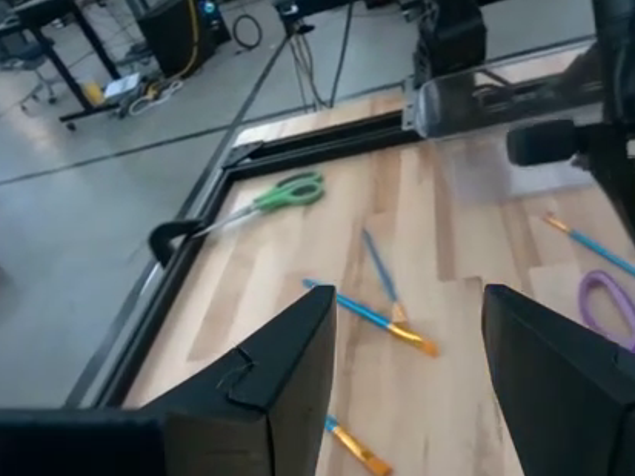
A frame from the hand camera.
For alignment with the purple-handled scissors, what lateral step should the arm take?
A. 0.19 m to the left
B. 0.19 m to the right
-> B.
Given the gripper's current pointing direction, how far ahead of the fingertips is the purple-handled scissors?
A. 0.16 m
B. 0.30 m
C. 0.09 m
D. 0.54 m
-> B.
